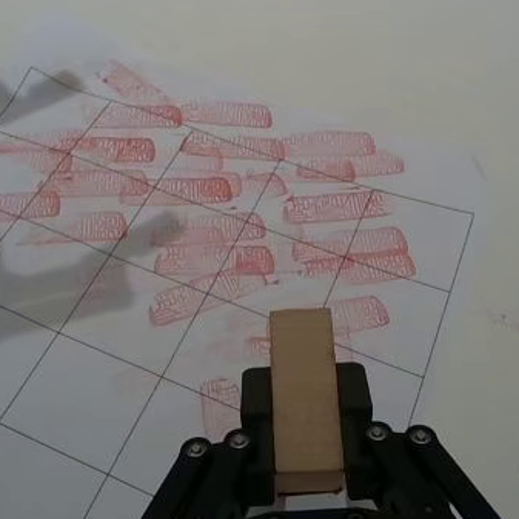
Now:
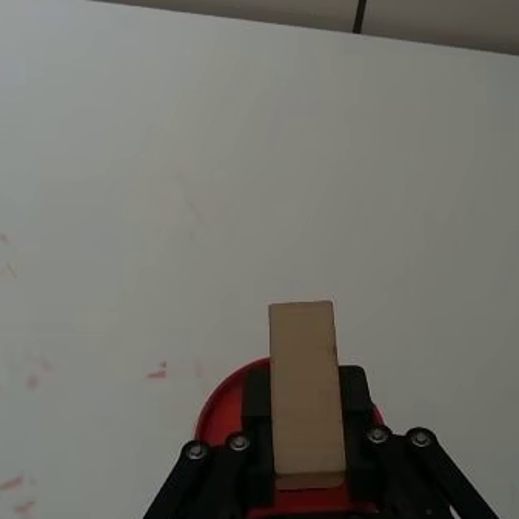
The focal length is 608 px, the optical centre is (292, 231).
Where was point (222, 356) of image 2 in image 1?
out of view
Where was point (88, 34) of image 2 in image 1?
out of view
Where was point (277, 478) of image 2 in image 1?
moved
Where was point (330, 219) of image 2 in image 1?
out of view
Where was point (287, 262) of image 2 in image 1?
out of view
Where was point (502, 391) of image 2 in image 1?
out of view
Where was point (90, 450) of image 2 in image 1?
out of view
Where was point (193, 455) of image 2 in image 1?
on the gripper
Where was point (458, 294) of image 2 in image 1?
out of view
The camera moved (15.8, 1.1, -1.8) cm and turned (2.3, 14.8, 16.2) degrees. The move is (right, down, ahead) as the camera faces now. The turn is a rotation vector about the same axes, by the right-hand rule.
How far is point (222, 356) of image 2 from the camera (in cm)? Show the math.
Same point in image 1: out of view, so can't triangulate
Depth by eye ≈ 23.3 cm
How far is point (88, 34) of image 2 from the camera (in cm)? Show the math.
Same point in image 1: out of view, so can't triangulate
Depth by eye ≈ 32.3 cm
